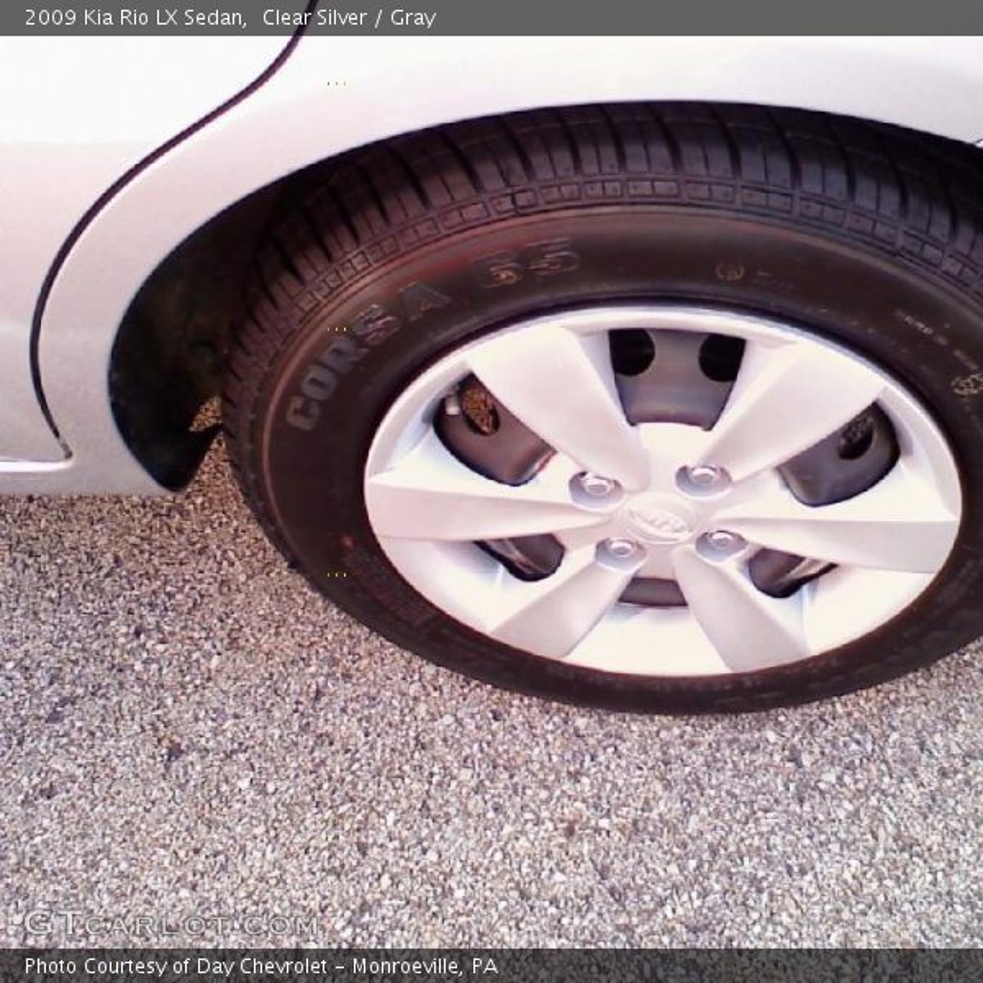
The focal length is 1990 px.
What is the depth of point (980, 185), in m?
1.249
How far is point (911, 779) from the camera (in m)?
1.526
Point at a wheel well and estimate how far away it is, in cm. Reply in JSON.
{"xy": [225, 269], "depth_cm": 138.1}
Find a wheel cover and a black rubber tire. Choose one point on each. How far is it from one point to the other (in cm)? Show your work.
Wheel cover: pixel (664, 502), depth ≈ 136.9 cm
Black rubber tire: pixel (697, 243), depth ≈ 119.9 cm
Difference in the image plane ≈ 15.8 cm
Depth difference = 136.9 − 119.9 = 17.0 cm
Total distance = √(difference in the image plane² + depth difference²) = √(15.8² + 17.0²) = 23.2 cm
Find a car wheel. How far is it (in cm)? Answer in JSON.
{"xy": [670, 400], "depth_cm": 131.9}
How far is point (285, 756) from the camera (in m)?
1.536
